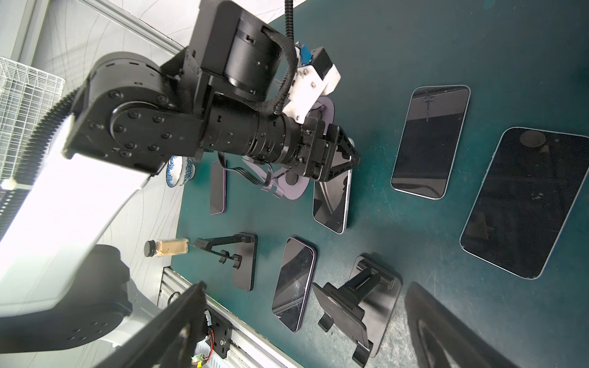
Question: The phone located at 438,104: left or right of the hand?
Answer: Right.

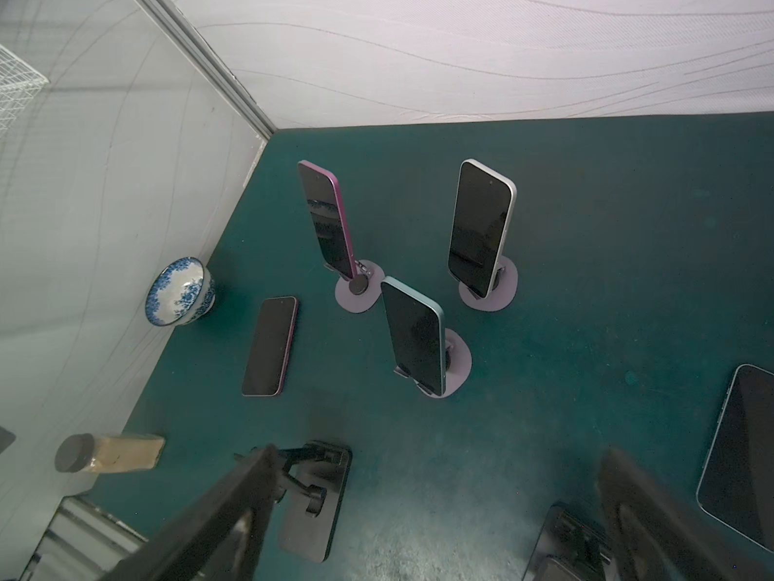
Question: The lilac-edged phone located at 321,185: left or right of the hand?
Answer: Left.

